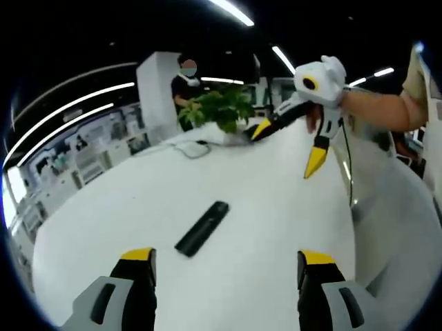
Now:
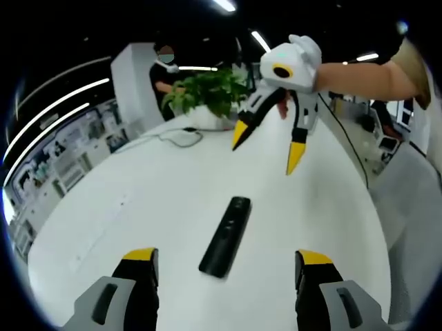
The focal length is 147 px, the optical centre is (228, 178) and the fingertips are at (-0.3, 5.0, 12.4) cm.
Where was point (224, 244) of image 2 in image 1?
[200, 235]
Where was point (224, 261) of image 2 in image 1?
[195, 247]
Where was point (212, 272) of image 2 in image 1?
[183, 252]
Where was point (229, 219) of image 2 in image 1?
[210, 217]
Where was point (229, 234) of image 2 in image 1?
[205, 228]
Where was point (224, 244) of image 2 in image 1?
[199, 235]
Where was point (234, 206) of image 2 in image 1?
[215, 209]
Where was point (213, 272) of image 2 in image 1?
[184, 252]
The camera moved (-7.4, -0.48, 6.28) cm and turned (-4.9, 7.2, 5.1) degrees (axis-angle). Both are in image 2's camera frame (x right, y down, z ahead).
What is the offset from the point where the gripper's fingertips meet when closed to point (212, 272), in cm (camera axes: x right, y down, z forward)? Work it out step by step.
Match in image 1: (183, 252)
Lens distortion: too large to triangulate
Depth by eye: about 16.4 cm
Right of the camera: about -2.1 cm
Down from the camera: about 12.5 cm
Offset = (right, down, depth) - fingertips = (-2.1, 12.5, 16.4) - (-0.3, 5.0, 12.4) = (-1.8, 7.5, 4.0) cm
Between the fingers? no
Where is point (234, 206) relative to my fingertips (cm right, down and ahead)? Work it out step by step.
Match in image 1: (215, 209)
Lens distortion: small
With the camera's turn undone = (215, 209) rotated by (4.9, -7.2, -5.1) degrees = (199, 198)
Parallax in x = 199 - 234 = -35 px
Pixels from centre = 199 - 228 = -29 px
Depth = (focal length * move right - pixels from centre * move ahead) / parallax = (147 * (-7.4) - (-29) * 6.28) / (-35) = (-1087.8 - (-182.12)) / (-35) = -905.68 / (-35) = 25.9 cm
Right of the camera: about 1.1 cm
Down from the camera: about 5.1 cm
Offset = (right, down, depth) - fingertips = (1.1, 5.1, 25.9) - (-0.3, 5.0, 12.4) = (1.4, 0.1, 13.5) cm
Between the fingers? no
